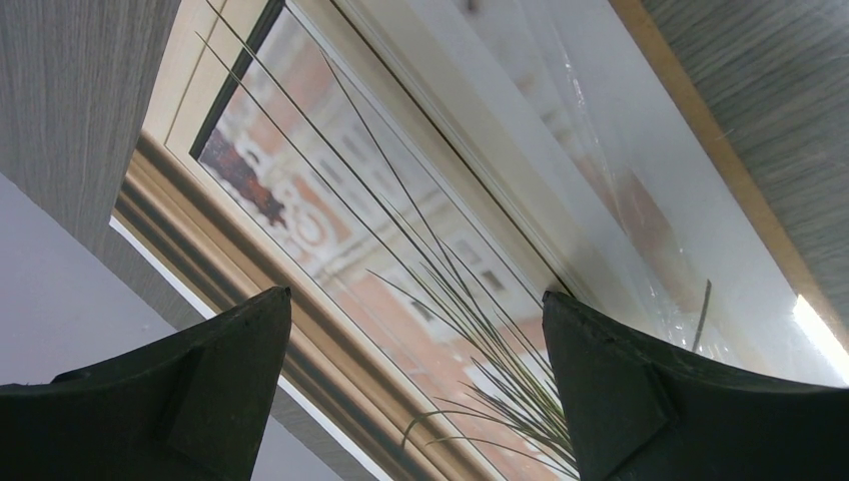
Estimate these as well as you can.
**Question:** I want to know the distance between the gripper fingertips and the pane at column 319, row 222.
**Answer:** Approximately 63mm.

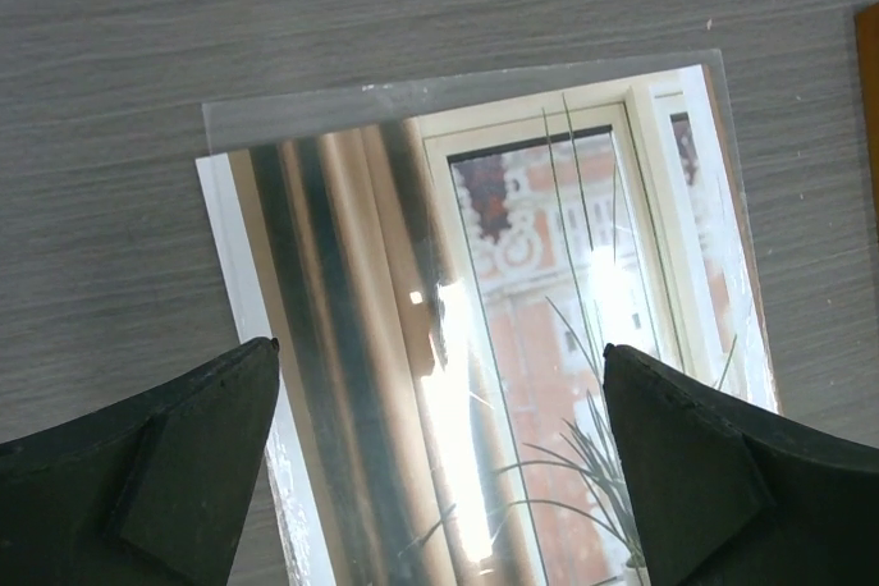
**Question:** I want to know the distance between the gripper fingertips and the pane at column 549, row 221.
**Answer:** Approximately 187mm.

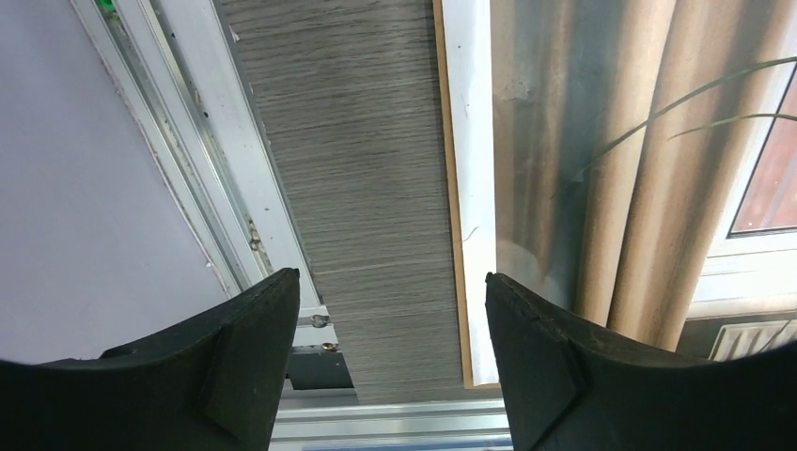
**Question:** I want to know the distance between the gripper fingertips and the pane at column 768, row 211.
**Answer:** Approximately 185mm.

